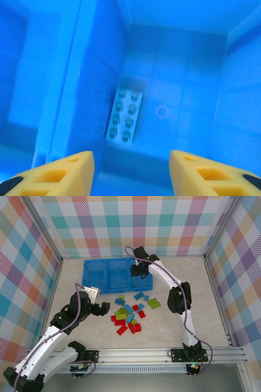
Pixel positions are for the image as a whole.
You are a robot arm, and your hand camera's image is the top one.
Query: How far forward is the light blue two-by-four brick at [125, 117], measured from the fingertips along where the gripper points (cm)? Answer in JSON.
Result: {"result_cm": 9.3}
